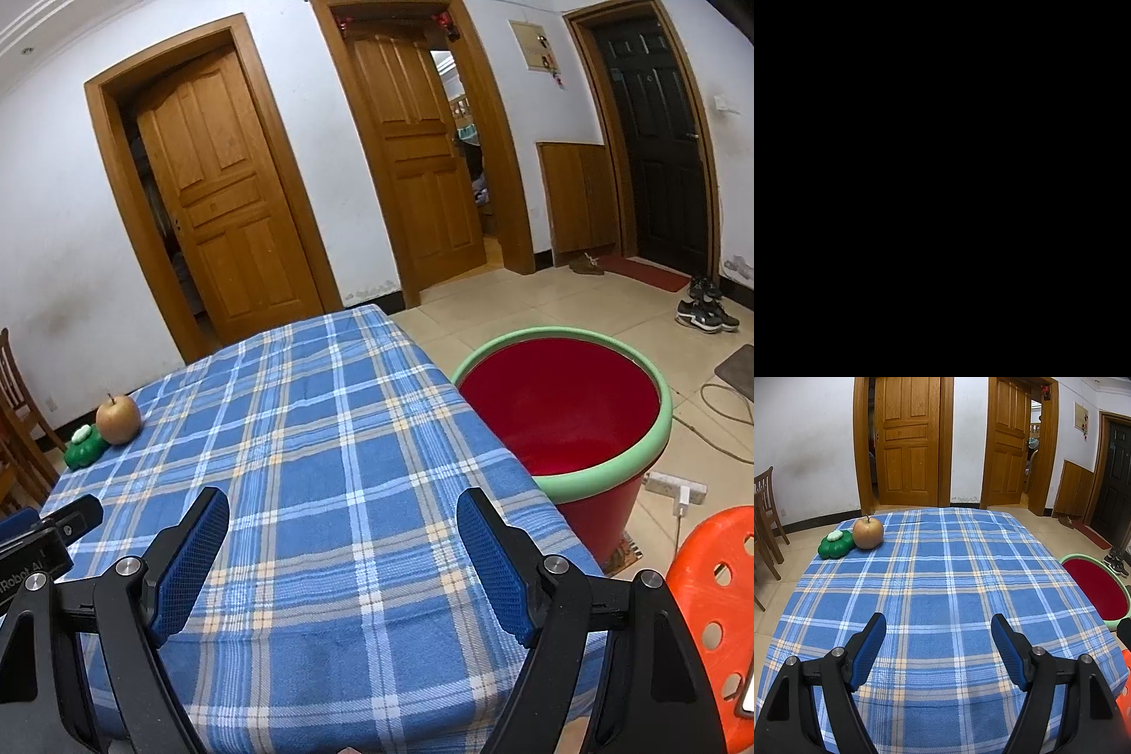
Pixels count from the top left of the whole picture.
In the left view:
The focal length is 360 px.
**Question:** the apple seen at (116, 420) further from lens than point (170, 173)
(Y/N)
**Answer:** N.

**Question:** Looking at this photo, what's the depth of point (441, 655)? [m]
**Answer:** 0.137 m.

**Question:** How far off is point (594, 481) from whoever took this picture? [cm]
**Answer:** 21.5 cm.

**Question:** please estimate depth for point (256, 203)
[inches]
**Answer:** 73.0 in.

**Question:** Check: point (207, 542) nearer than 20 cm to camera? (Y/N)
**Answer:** Y.

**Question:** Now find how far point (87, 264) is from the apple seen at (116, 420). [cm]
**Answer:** 179.5 cm.

